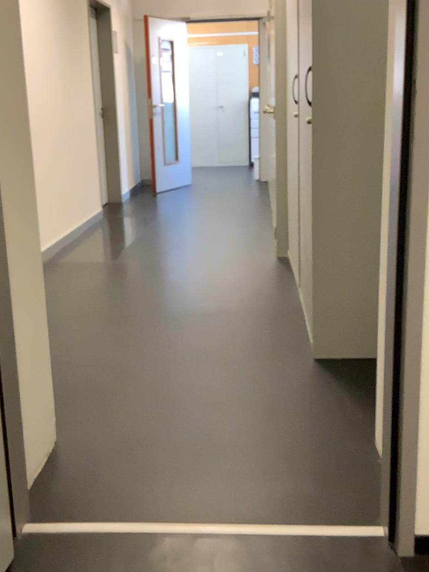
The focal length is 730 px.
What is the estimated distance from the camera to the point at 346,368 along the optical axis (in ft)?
9.53

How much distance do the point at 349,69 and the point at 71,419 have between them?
161cm

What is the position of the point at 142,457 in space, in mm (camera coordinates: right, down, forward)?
(-215, 513, 2199)

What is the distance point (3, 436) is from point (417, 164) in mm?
1101

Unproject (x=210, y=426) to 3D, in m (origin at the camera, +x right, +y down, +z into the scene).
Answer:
(-0.01, 0.46, 2.40)

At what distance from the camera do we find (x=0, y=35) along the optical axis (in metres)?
1.82

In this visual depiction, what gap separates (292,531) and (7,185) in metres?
1.12

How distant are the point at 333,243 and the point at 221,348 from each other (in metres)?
0.68

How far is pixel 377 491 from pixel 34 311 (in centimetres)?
107

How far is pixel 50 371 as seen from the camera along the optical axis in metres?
2.93

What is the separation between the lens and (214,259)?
4803 mm

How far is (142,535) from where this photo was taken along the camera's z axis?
1.80m

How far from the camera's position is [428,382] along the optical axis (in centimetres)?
161

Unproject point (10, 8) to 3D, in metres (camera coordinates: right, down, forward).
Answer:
(-0.54, -0.73, 1.89)

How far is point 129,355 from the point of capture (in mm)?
3118

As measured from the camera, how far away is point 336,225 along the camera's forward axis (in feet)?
9.39

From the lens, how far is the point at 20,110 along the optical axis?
197cm
